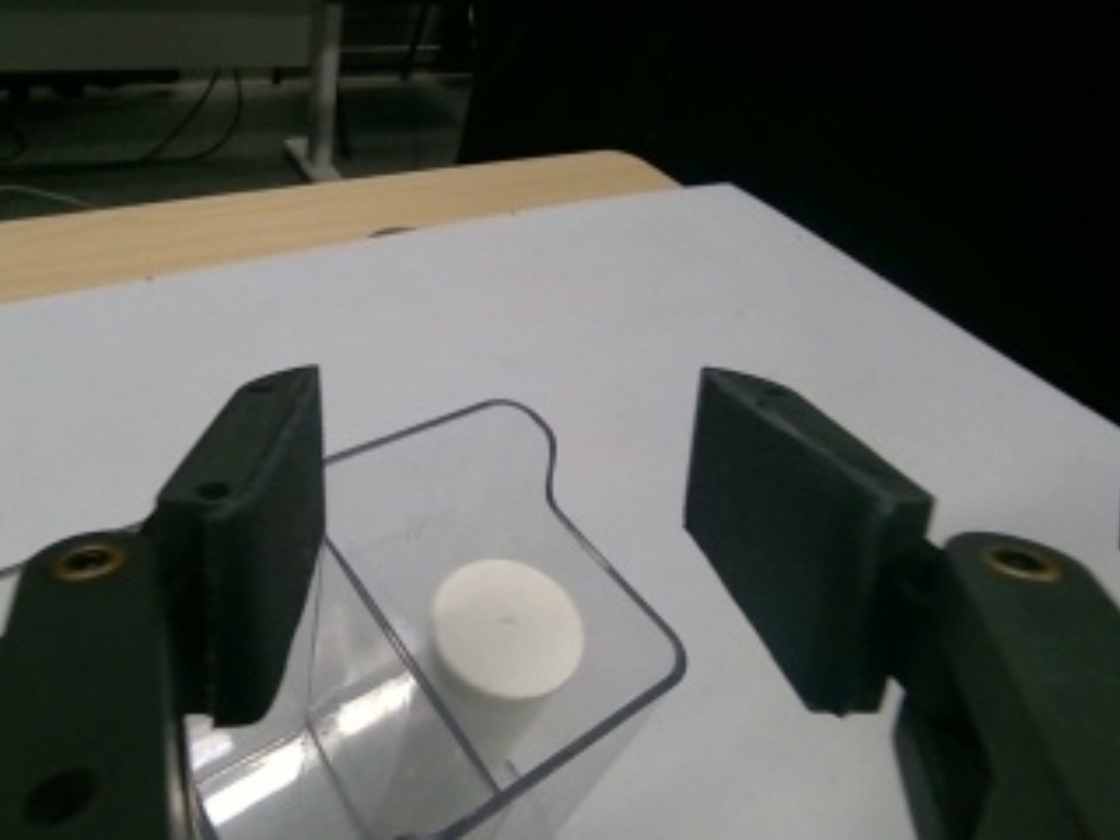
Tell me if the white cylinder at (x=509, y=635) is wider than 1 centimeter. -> Yep.
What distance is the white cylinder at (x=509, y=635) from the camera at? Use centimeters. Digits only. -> 13.4
